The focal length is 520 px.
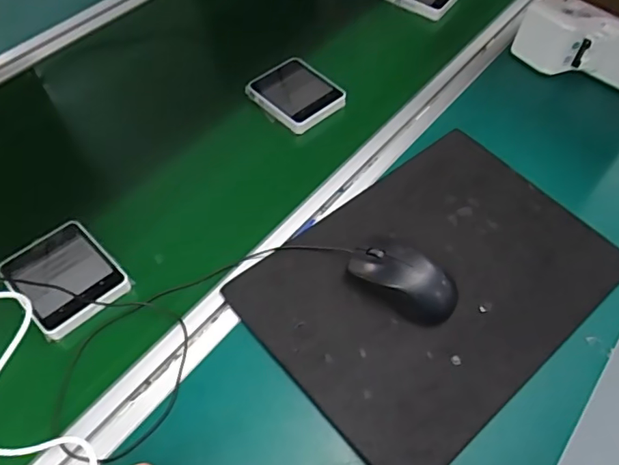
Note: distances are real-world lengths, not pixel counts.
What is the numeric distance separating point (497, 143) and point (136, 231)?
43.9cm

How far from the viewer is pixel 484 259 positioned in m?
0.524

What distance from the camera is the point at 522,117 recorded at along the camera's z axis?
2.243 ft

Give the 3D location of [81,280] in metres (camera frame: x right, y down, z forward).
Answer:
(-0.212, 0.045, 0.497)

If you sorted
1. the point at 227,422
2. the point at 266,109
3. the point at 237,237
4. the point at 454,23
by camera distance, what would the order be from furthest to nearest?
the point at 454,23, the point at 266,109, the point at 237,237, the point at 227,422

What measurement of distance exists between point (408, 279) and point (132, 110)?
0.426 m

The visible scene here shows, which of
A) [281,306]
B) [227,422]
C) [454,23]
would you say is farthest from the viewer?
[454,23]

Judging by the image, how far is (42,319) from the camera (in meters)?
0.468

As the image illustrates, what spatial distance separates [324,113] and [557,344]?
377 millimetres

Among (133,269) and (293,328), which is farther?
(133,269)

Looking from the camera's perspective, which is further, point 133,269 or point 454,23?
point 454,23

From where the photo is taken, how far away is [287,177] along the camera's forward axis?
61.2cm

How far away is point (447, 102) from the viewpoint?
679 millimetres

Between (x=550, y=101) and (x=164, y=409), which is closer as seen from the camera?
(x=164, y=409)

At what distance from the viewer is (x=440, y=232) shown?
0.544m

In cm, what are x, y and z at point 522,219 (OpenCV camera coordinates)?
(23.0, -1.4, 55.4)

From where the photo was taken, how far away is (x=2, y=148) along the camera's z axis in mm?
631

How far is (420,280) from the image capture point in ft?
1.626

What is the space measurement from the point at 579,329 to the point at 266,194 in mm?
355

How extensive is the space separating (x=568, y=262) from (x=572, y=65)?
1.079 ft

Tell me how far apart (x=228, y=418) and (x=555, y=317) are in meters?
0.325

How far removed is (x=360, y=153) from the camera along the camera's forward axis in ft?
2.055

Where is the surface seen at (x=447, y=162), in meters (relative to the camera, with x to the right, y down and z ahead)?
(0.161, -0.082, 0.607)
